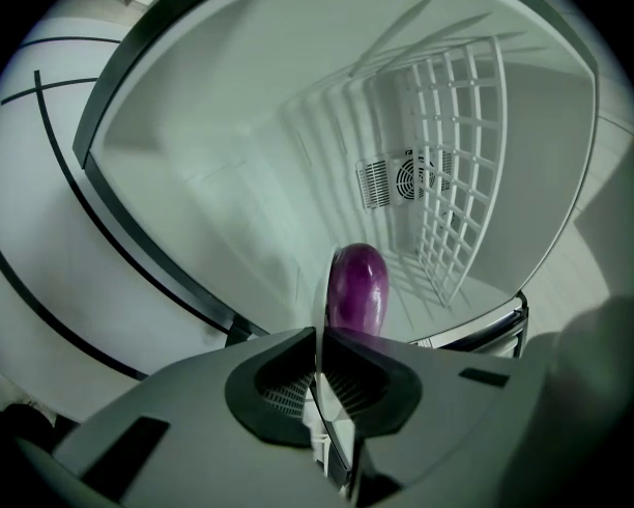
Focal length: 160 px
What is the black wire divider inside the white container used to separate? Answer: The grid-like divider inside the container is white rather than black, and it separates one side of the interior from the rest.
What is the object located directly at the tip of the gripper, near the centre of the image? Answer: It is a glossy purple, rounded object that resembles an eggplant.
Depth reading at the point at (291, 204), in inches? Answer: 11.1 inches
Depth estimate for the fan vent at (401, 180), please. Use inches. Answer: 9.7 inches
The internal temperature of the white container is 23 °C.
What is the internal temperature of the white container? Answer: The internal temperature of the white container is 23 °C.
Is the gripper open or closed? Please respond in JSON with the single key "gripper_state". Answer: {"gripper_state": "closed"}
How far away does the point at (297, 190) sit from the point where this was shot, in inches? Answer: 10.5 inches
the depth at the point at (256, 195), in inches? Answer: 7.9 inches
